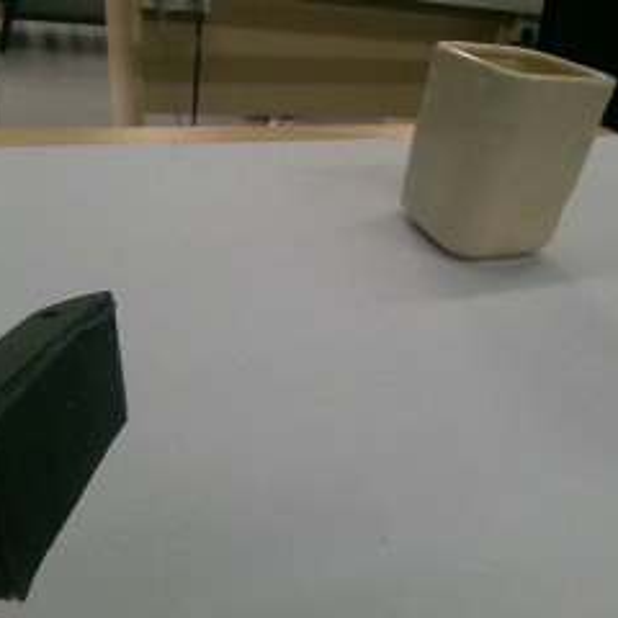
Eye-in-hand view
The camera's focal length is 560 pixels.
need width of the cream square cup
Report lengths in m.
0.097 meters.
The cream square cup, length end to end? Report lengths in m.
0.140 meters.
